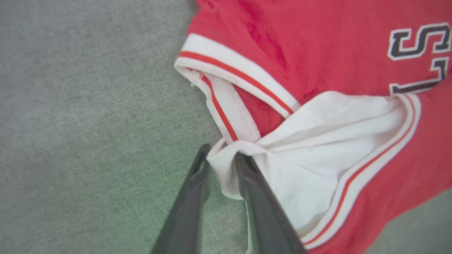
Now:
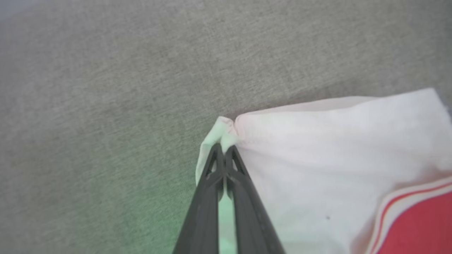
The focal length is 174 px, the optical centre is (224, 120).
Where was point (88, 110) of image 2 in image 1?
out of view
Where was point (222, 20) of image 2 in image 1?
out of view
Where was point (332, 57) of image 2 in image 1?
out of view
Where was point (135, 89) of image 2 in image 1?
out of view
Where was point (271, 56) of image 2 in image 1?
out of view
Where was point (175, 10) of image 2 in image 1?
out of view
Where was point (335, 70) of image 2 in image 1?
out of view
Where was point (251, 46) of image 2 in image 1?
out of view
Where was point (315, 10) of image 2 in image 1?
out of view
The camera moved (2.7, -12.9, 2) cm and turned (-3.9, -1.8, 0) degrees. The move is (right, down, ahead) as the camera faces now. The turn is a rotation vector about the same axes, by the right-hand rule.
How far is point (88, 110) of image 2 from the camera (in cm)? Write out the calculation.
Match in image 1: out of view, so can't triangulate
Depth ≈ 11.0 cm
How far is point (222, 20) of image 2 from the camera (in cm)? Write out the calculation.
Match in image 1: out of view, so can't triangulate
Depth ≈ 12.0 cm
